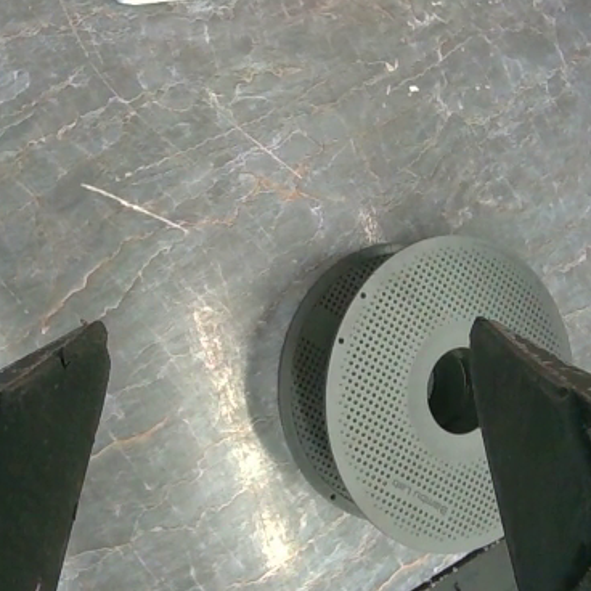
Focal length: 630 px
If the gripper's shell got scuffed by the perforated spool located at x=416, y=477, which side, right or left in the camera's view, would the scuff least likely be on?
Left
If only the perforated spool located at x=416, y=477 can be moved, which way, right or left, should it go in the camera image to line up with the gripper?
Left
